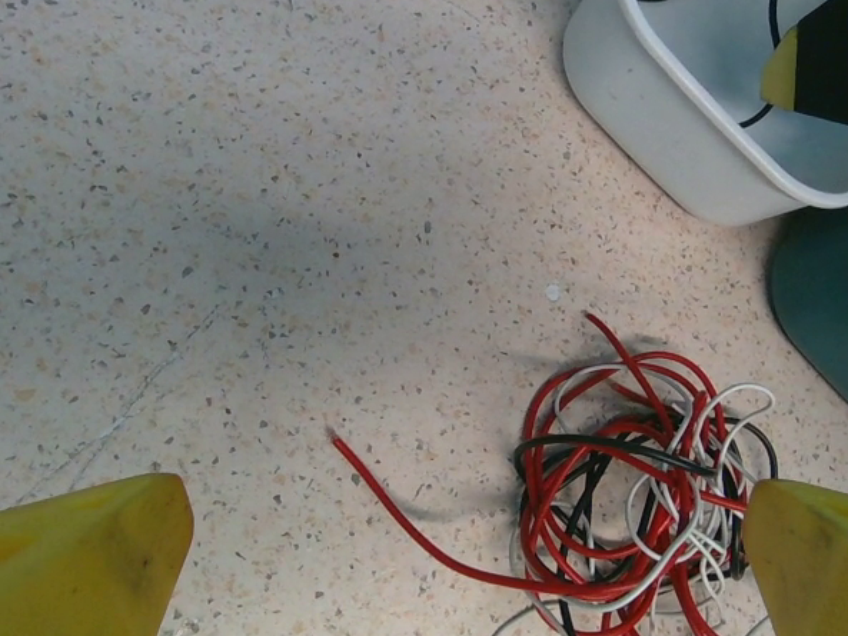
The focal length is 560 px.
- Of the two upright gridlines in a rule-of-thirds overlay, which one, right or left, is closer to the teal bin at (844, 262)?
= right
- Suppose the picture is shown in a mirror. Does the white bin at (665, 75) then appear on the right?
= no
- If this photo were rotated a quarter turn anticlockwise, which part would the teal bin at (844, 262) end up in, top or bottom?
= top
